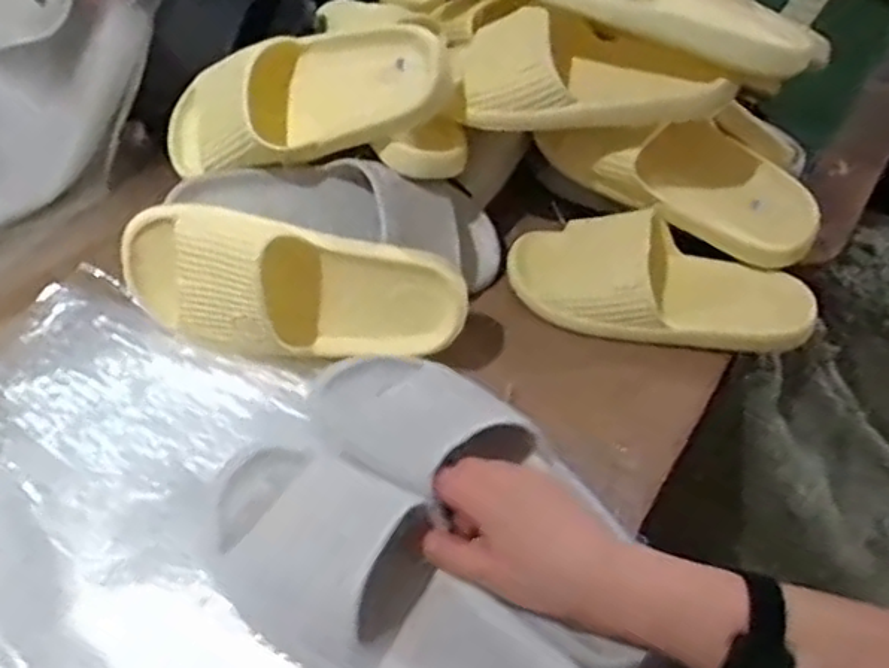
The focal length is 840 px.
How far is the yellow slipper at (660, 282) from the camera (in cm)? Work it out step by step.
Edges: (506, 263), (814, 296)
Real size parallel to the image plane ≈ 26.4 cm
Apparent size = sqrt((814 - 506)^2 + (296 - 263)^2) = 310 px
Distance from the camera = focal length * real size / apparent size = 840 * 26.4 / 310 = 71.5 cm
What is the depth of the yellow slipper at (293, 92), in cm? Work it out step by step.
Edges: (170, 117), (453, 80)
Real size parallel to the image plane ≈ 23.2 cm
Apparent size = sqrt((453 - 170)^2 + (117 - 80)^2) = 285 px
Distance from the camera = focal length * real size / apparent size = 840 * 23.2 / 285 = 68.4 cm
